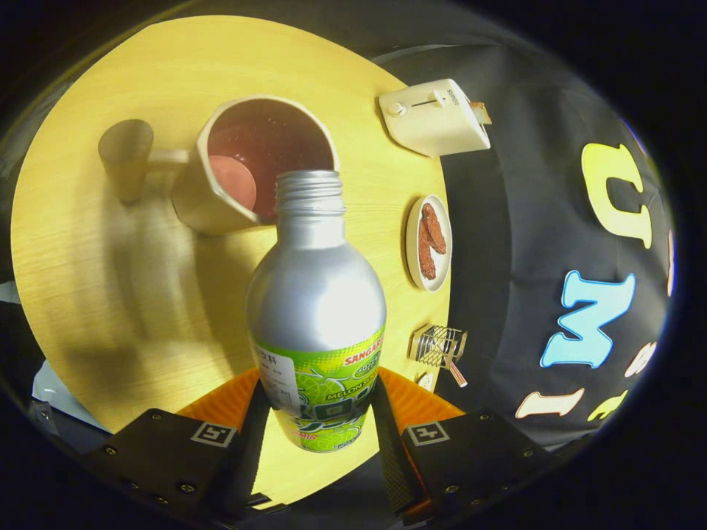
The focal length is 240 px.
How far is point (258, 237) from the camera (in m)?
0.231
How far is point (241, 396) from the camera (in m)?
0.104
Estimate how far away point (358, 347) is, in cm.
8.6
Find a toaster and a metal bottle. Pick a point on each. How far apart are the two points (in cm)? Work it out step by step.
Toaster: pixel (433, 117), depth: about 27.9 cm
Metal bottle: pixel (315, 308), depth: about 8.0 cm
Difference in the image plane: about 35.9 cm
Depth difference = 27.9 - 8.0 = 19.9 cm
Straight-line distance = sqrt(difference in the image plane^2 + depth difference^2) = sqrt(35.9^2 + 19.9^2) = 41.0 cm
